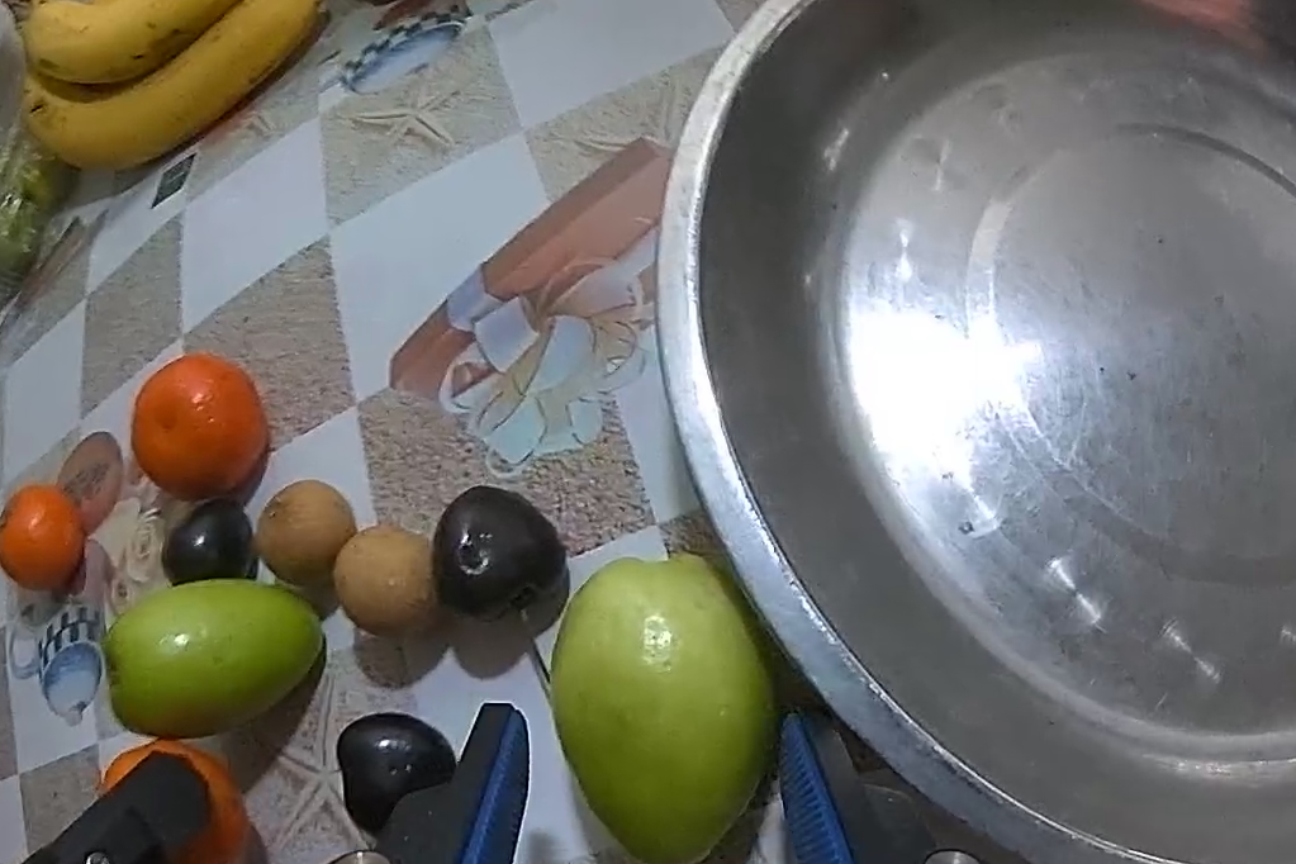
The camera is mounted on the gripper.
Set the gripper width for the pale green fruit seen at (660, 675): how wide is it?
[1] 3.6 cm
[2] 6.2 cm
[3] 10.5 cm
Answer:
1
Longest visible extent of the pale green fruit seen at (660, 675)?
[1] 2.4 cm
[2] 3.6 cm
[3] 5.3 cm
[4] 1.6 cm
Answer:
3
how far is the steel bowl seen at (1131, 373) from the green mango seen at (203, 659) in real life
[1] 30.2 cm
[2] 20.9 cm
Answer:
2
